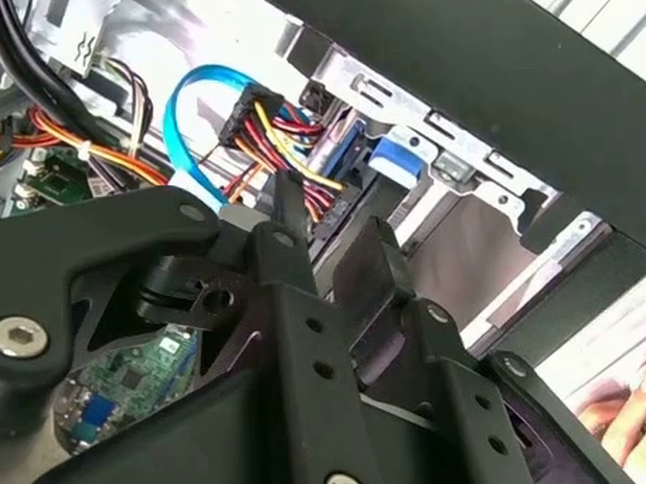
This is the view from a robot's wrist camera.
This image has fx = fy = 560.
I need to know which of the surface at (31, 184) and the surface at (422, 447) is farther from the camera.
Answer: surface at (31, 184)
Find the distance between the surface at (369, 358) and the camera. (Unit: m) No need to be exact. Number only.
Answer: 0.13
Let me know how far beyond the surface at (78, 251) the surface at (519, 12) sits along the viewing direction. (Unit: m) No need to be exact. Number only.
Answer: 0.06
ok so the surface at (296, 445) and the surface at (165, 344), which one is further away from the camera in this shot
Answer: surface at (165, 344)
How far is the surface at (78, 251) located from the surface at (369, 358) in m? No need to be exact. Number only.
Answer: 0.07
